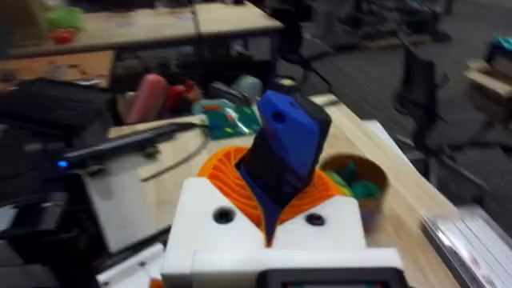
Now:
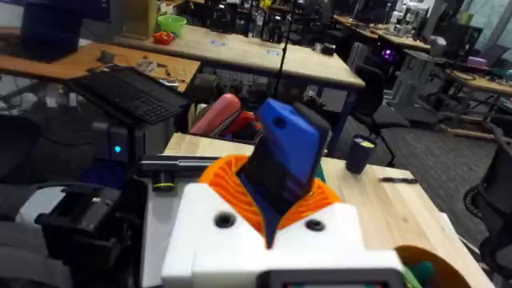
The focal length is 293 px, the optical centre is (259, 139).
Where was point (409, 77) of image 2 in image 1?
[322, 3]
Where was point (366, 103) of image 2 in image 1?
[289, 42]
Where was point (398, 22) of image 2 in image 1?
out of view
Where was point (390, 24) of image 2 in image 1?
out of view
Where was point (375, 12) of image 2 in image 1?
out of view
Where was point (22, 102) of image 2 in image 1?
out of view
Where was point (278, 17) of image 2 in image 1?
out of view
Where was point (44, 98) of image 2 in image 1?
out of view
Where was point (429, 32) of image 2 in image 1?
out of view
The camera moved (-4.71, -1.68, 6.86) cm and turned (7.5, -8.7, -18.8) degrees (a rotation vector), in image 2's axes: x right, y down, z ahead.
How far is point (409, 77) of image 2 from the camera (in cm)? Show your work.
Match in image 1: (322, 3)
Lens distortion: small
Without the rotation = (322, 3) rotated by (-7.5, 8.7, 18.8) degrees = (401, 75)
Parallax in x = 401 - 409 = -8 px, too small to triangulate
Depth ≈ 380.3 cm
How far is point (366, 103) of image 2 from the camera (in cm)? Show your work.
Match in image 1: (289, 42)
Lens distortion: small
Without the rotation = (289, 42) rotated by (-7.5, 8.7, 18.8) degrees = (357, 102)
Parallax in x = 357 - 366 = -9 px, too small to triangulate
Depth ≈ 233.8 cm
